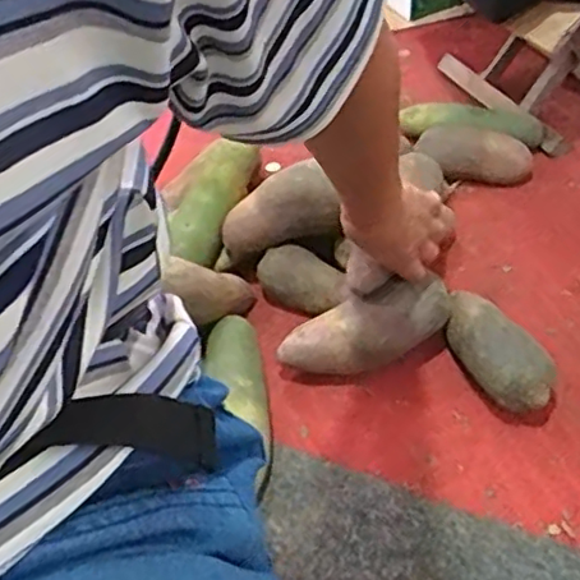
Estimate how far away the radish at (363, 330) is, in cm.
70.3
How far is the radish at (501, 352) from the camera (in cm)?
70.2
